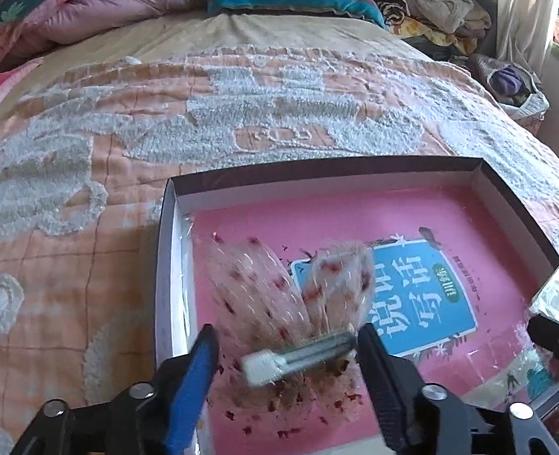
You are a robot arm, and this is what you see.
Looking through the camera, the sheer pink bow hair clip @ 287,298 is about 188 millimeters away.
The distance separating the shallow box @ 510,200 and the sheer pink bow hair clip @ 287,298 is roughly 235 millimeters.
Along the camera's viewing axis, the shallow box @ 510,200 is 239 millimeters out.
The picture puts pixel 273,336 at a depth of 170 millimeters.
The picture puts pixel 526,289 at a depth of 205 millimeters.
